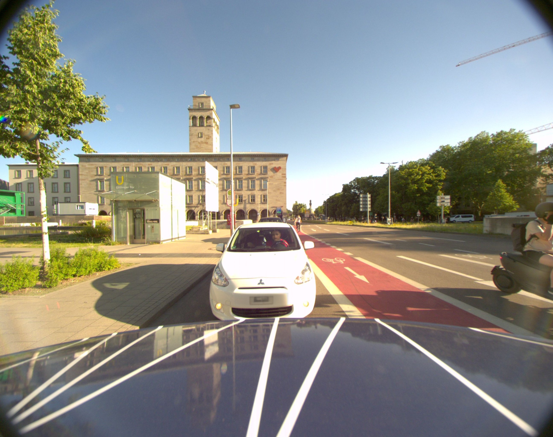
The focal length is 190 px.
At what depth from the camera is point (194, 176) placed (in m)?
55.5

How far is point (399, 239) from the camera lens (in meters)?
13.2

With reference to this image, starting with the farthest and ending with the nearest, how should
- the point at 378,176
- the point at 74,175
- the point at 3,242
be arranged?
1. the point at 378,176
2. the point at 74,175
3. the point at 3,242

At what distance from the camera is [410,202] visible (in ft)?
168

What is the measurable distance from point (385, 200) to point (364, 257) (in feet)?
178

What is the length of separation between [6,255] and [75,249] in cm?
207

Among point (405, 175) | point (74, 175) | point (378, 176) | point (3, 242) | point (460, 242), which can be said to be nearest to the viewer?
point (460, 242)

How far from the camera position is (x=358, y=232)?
19.0 metres

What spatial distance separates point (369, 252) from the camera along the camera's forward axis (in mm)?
8913

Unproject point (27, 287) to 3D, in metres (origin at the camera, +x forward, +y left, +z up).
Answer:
(4.06, 5.24, -1.41)

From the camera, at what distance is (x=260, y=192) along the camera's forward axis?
55951mm

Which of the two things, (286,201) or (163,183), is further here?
(286,201)

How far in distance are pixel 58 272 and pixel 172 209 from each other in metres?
8.60

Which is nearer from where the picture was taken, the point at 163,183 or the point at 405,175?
the point at 163,183

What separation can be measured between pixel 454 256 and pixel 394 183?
53573 mm

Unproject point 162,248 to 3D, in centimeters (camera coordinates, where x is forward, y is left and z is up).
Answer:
(1064, 629, -151)

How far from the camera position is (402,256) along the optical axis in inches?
306

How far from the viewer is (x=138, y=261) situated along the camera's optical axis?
7374mm

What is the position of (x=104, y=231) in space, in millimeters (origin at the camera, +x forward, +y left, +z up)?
(14165, 12638, -814)

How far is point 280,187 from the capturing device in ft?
184

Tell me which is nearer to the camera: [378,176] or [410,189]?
[410,189]

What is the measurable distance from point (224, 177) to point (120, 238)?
153ft

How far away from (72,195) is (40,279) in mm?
77764
